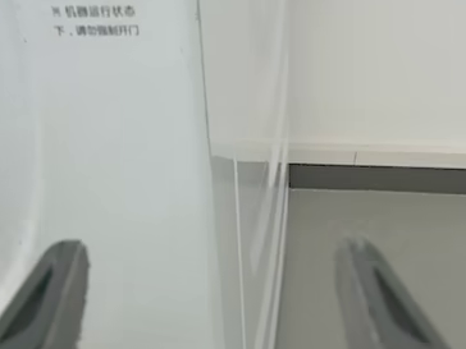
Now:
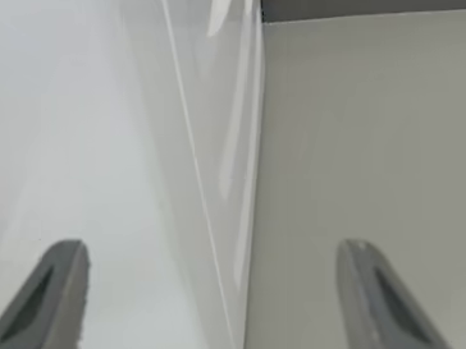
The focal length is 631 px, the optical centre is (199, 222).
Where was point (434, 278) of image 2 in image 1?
out of view
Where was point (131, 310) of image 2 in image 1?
out of view
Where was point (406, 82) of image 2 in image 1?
[414, 258]
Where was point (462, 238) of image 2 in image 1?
out of view
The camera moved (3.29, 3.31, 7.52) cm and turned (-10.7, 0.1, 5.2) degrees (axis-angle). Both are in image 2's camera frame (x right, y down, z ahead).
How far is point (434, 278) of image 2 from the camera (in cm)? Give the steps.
In image 1: out of view, so can't triangulate
Estimated depth: about 55.1 cm
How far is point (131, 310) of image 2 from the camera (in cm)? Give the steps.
In image 1: out of view, so can't triangulate
Estimated depth: about 32.6 cm
